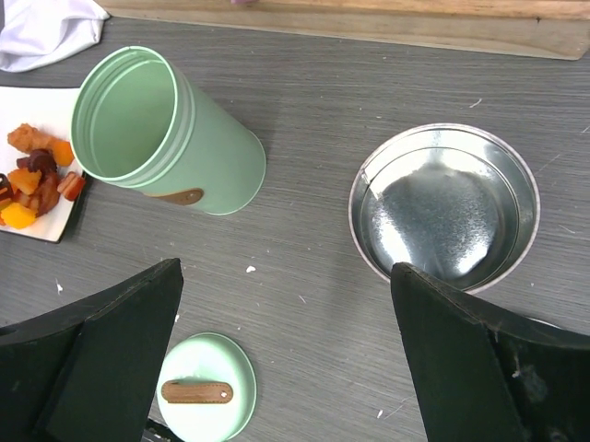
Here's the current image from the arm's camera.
- Is the food at (x=33, y=188) less than 560 mm away from the gripper tips or not?
- Yes.
- At what distance from the camera does the lid at (x=207, y=358) appear? No need to be exact.
- Close to 362 mm.
- How far is it, along the gripper's heading, from the fingertips to the metal bowl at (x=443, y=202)? No need to be exact.
- Close to 142 mm.
- left or right for the metal bowl
- Confirmed: right.
